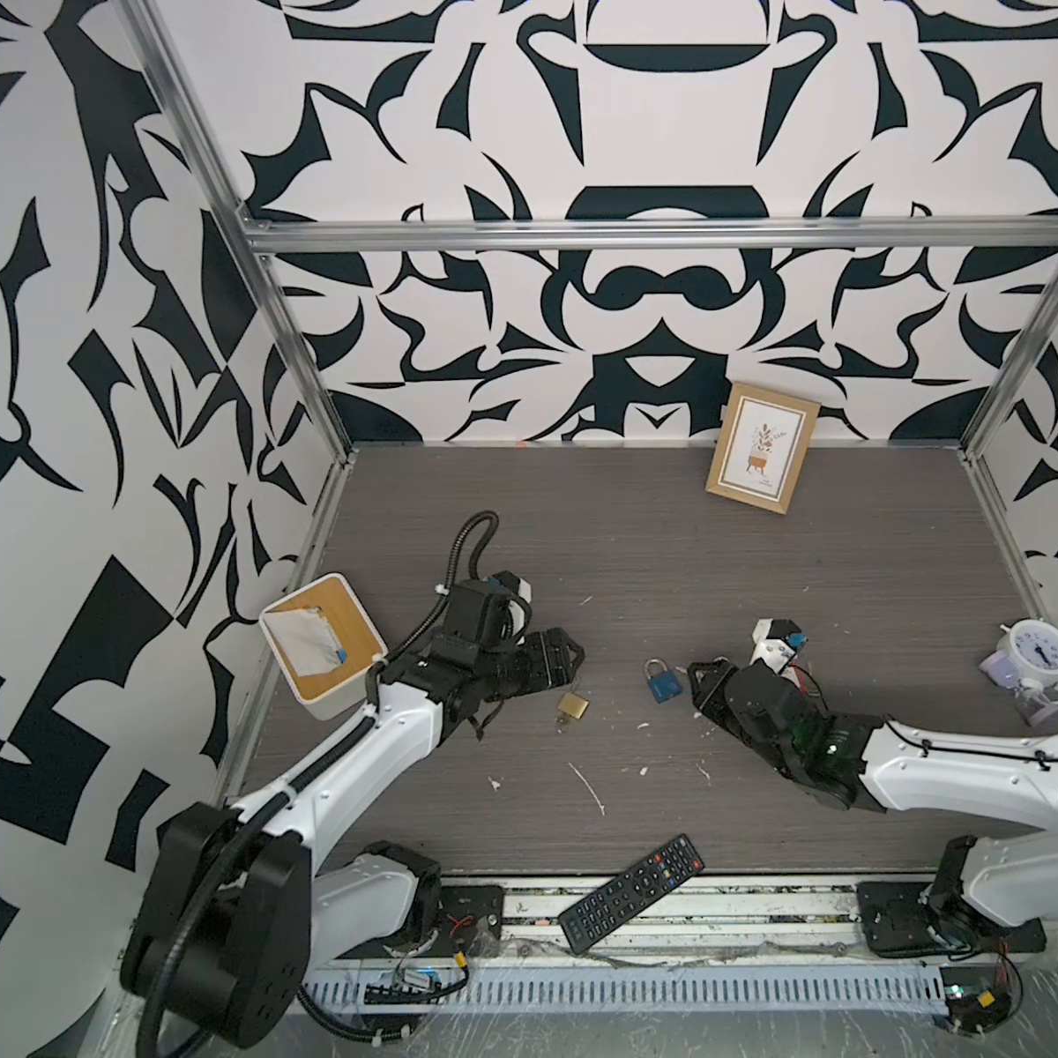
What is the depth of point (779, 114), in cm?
85.3
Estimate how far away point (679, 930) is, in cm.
75.2
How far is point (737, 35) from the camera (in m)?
0.784
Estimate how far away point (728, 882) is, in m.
0.792
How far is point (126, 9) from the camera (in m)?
0.732
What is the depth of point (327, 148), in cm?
87.9
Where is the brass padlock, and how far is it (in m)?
(575, 705), 0.923 m
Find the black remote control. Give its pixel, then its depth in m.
(597, 914), 0.743 m
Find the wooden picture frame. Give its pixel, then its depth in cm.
(757, 455), 112.8 cm
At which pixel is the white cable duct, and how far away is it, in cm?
(465, 989), 71.4 cm
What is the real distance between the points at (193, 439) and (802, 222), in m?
0.887
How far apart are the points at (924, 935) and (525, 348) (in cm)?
98.1
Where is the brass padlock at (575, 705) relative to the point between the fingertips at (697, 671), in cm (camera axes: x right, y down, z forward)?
-16.3, 6.1, 6.0
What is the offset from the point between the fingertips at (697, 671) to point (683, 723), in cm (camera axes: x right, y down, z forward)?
-1.4, 8.1, 4.6
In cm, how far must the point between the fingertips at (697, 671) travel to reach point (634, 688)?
11.5
